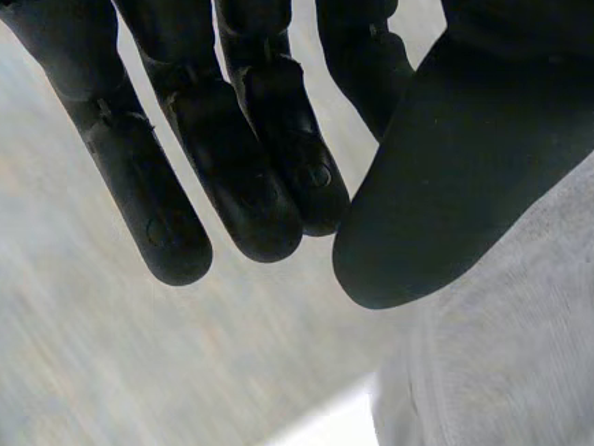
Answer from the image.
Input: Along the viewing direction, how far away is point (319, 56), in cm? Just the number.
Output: 60.9
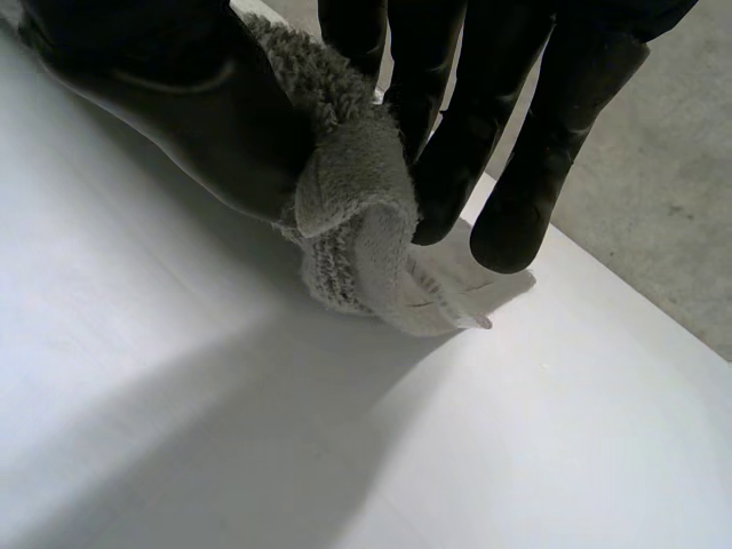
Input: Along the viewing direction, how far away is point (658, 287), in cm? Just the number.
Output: 58.6
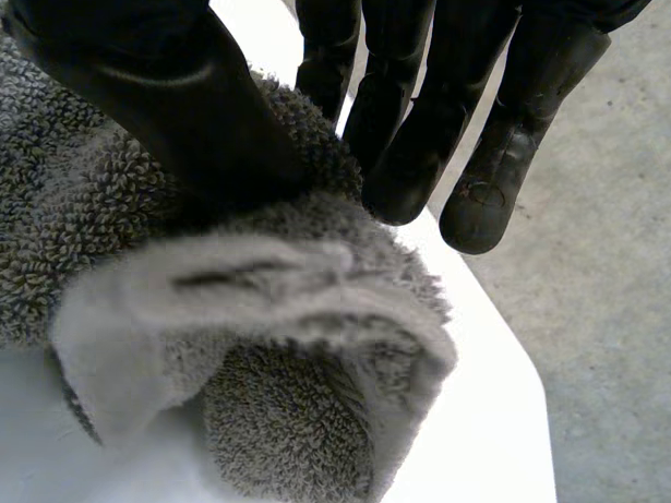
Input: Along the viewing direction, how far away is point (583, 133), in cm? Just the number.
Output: 54.1
